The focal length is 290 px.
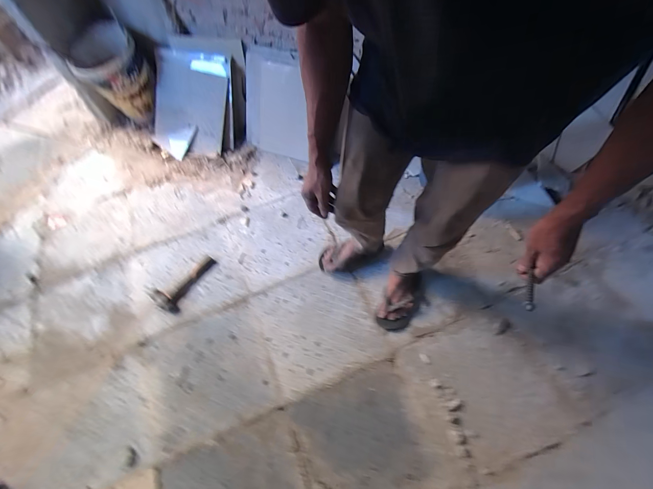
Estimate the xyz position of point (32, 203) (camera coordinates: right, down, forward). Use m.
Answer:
(-1.341, -0.186, 1.330)

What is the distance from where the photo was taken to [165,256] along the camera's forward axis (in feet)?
3.87

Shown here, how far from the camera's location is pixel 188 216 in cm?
128.4

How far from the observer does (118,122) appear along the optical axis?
1.55 meters

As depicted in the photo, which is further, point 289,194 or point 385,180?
point 289,194

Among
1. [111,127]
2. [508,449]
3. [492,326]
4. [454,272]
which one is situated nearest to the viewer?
[508,449]

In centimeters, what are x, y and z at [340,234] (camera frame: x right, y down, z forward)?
(5.9, -4.4, 122.8)

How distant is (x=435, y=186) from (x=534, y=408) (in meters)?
0.74

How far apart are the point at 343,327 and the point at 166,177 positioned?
3.609 ft

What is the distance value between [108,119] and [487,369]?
205.3cm

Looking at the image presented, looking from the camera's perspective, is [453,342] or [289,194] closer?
[453,342]

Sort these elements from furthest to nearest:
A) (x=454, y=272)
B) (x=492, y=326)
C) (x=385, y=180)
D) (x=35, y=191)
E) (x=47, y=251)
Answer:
1. (x=35, y=191)
2. (x=47, y=251)
3. (x=454, y=272)
4. (x=492, y=326)
5. (x=385, y=180)

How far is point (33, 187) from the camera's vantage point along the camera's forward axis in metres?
1.39

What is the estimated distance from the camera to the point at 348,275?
43.69 inches

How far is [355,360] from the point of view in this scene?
959 millimetres

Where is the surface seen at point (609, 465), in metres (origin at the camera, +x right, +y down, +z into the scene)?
(0.804, 0.628, 0.825)

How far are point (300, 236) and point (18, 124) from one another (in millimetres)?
1752

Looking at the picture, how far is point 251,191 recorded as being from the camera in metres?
1.34

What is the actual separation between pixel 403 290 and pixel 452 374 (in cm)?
29.5

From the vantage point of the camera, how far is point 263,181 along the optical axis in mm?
1371

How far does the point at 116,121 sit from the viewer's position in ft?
5.09

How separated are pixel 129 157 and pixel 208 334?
106.1 cm

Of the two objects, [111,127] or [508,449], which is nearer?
[508,449]
